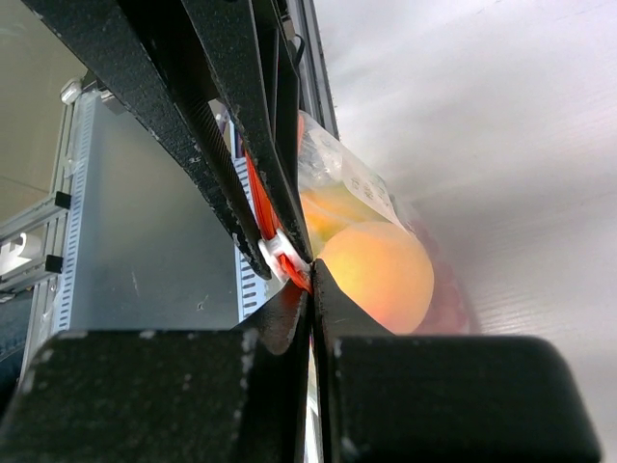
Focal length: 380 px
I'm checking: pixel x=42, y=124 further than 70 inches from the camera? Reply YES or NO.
NO
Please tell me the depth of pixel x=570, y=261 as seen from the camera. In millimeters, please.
294 millimeters
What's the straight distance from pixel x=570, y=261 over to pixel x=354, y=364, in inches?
12.9 inches
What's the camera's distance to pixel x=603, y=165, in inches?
11.8 inches
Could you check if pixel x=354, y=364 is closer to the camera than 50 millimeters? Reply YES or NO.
YES
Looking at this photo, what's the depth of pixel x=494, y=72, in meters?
0.368 meters
